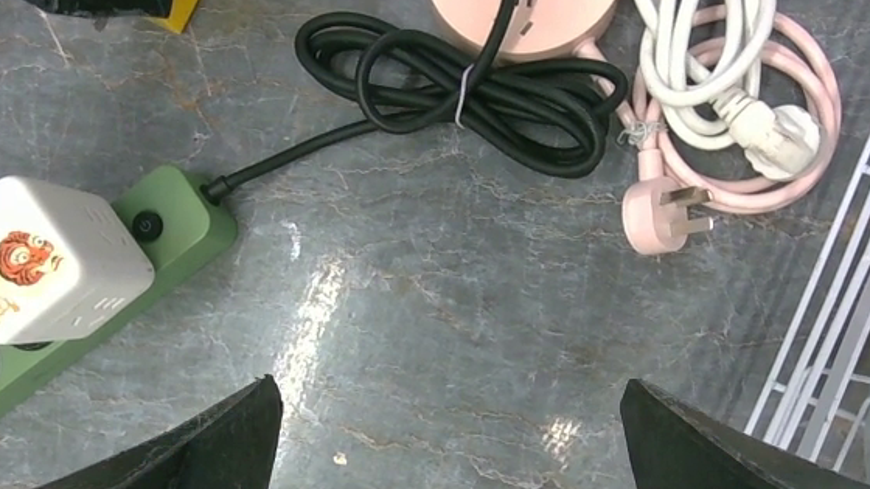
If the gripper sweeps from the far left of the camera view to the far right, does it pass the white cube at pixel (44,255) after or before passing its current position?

before

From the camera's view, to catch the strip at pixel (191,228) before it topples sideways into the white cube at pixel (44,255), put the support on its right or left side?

left

